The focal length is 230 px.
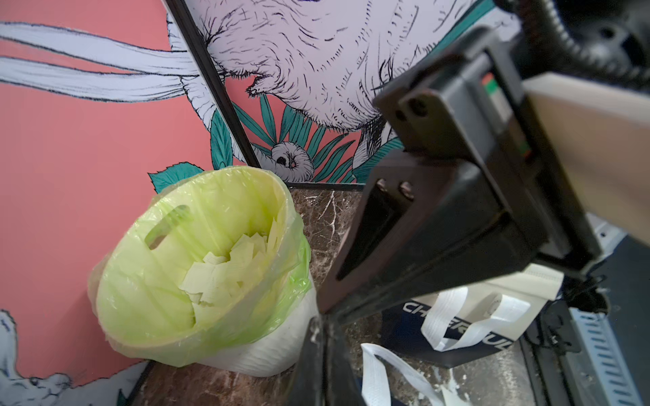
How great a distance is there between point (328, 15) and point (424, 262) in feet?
1.841

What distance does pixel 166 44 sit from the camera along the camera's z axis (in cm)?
55.2

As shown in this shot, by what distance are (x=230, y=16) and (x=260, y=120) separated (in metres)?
0.256

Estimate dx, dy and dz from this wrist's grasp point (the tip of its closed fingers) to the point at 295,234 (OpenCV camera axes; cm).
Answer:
(-3.1, -0.4, 20.5)

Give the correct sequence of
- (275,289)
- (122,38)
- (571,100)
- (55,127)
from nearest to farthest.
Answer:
(571,100) → (275,289) → (55,127) → (122,38)

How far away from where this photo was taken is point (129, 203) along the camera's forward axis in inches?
19.38

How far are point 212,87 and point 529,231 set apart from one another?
770 millimetres

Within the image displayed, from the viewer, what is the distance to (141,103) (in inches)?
20.06

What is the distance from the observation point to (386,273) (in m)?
0.083

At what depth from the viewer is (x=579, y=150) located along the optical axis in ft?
0.228

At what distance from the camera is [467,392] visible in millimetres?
371

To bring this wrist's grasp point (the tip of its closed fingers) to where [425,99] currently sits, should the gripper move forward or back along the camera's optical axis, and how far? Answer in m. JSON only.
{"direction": "back", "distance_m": 0.025}

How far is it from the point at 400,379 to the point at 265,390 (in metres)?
0.250

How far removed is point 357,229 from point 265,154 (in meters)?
0.768

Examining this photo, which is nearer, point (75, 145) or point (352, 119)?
point (75, 145)

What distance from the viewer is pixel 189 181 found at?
15.78 inches

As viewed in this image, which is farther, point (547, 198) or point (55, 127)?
point (55, 127)

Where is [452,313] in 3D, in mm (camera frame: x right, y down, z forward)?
(151, 123, 257)

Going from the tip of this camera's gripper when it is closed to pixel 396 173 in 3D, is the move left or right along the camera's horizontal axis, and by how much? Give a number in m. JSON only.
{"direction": "right", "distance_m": 0.036}

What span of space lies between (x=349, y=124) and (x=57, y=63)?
1.949 ft

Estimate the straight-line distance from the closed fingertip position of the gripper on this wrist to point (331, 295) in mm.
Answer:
12

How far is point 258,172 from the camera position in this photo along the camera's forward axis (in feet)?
1.246

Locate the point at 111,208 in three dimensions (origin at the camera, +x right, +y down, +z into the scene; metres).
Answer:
(-0.421, 0.022, 0.462)

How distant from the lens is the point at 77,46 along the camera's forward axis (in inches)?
16.10

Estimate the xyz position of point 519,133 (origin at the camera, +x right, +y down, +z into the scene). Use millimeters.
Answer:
(64, -19, 73)

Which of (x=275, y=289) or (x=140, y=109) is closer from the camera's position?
(x=275, y=289)

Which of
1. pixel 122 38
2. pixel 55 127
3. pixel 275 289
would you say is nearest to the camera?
pixel 275 289
